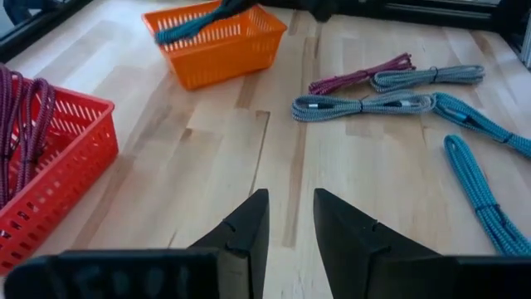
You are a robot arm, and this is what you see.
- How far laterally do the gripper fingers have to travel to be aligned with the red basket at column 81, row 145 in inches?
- left by 6.2 inches
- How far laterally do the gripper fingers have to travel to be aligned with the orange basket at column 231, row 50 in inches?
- left by 2.2 inches
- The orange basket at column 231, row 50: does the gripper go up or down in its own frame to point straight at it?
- up
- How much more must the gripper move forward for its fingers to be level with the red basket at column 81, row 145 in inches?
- ~4.1 inches
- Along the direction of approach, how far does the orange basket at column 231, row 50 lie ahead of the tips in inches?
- ~9.7 inches
